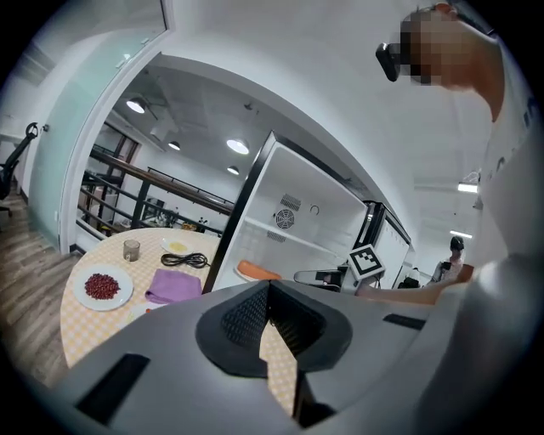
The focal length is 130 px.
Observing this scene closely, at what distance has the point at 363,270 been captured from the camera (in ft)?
0.619

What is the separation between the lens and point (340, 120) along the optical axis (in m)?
1.126

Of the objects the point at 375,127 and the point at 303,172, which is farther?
the point at 375,127

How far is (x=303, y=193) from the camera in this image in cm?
46.8

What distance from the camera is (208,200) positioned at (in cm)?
95.4

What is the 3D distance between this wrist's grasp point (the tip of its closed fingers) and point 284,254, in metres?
0.422

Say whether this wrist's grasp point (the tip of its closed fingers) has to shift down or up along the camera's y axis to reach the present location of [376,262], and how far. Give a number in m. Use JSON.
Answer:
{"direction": "down", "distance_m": 0.027}

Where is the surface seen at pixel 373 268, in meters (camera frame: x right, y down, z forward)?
(0.182, 0.090, 0.183)

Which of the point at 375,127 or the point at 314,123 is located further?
the point at 375,127

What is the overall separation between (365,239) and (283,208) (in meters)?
0.301

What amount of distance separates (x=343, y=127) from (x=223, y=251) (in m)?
1.689

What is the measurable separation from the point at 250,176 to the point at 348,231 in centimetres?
36.0

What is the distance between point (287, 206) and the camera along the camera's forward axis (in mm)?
493

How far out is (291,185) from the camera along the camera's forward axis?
1.446 ft

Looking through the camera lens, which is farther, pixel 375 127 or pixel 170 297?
pixel 375 127

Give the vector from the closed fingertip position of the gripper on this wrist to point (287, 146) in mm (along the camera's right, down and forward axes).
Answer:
(30, -212, 151)

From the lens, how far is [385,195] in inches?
65.09

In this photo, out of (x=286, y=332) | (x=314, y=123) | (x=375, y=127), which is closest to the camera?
(x=286, y=332)

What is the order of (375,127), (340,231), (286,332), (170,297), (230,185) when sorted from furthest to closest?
1. (230,185)
2. (375,127)
3. (340,231)
4. (170,297)
5. (286,332)

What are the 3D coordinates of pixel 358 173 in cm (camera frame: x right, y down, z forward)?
(119.5, -60.8, 149.8)

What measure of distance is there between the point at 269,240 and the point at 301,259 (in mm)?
176

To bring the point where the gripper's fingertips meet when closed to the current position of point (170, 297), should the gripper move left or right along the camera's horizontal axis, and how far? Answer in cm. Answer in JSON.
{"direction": "left", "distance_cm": 23.5}

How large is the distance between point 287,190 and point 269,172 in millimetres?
108

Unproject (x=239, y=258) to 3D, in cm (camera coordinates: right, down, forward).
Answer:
(-11.7, 15.2, 46.4)

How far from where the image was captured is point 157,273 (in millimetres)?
268

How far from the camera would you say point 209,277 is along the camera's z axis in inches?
10.25

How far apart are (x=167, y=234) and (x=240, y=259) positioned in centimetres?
39.5
